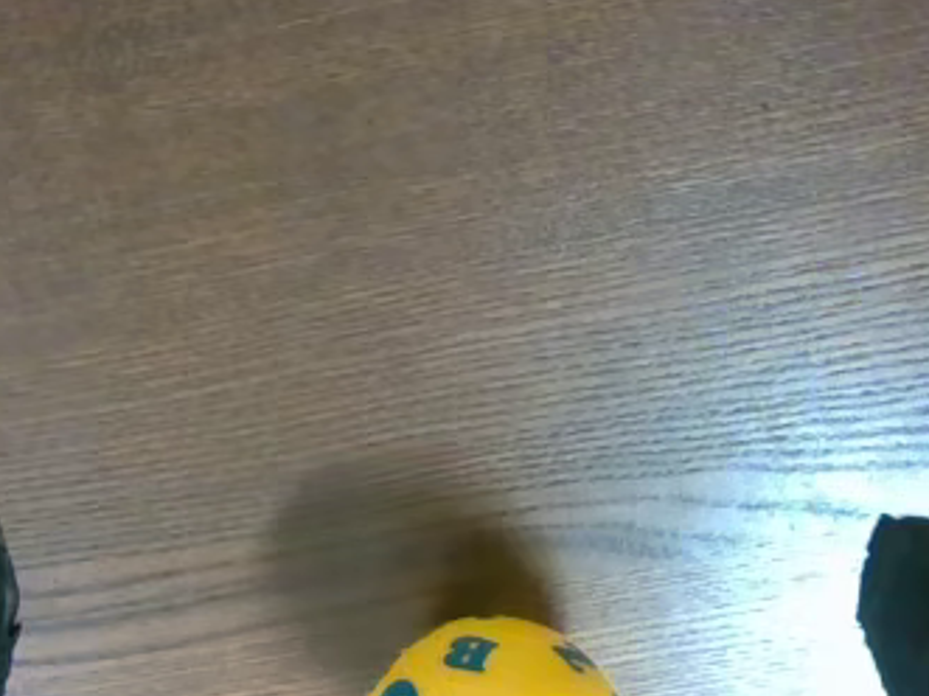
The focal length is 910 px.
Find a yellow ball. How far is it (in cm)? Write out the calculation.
Location: (492, 677)
Edge pixels: (385, 674), (602, 674)
Size in the image = 602 - 385 = 217 px
Real size ≈ 4.8 cm
Distance from the camera = focal length * real size / size in the image = 910 * 4.8 / 217 = 20.1 cm
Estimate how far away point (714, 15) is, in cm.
20.9
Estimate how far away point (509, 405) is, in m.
0.226
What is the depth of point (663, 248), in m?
0.219
